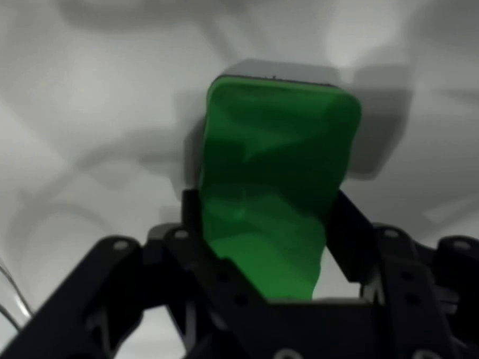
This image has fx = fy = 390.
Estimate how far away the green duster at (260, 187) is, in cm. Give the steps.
Physical span ≈ 5.3 cm
Opposite edges: (199, 180), (335, 196)
Apparent span = √((335 - 199)² + (196 - 180)²) = 137 px
Depth = focal length × physical span / apparent span = 390 × 5.3 / 137 = 15.1 cm
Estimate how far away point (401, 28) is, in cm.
14.9
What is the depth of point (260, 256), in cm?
16.1
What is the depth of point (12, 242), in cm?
19.7
